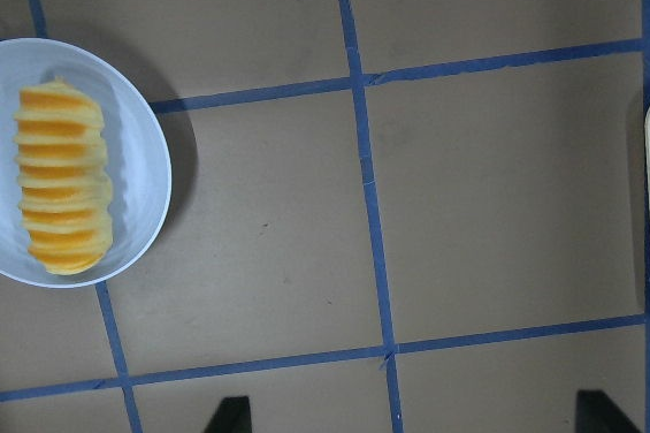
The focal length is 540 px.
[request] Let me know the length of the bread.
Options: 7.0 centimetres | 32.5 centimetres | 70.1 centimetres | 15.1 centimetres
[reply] 15.1 centimetres
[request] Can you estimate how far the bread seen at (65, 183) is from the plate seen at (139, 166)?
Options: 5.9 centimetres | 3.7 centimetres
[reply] 5.9 centimetres
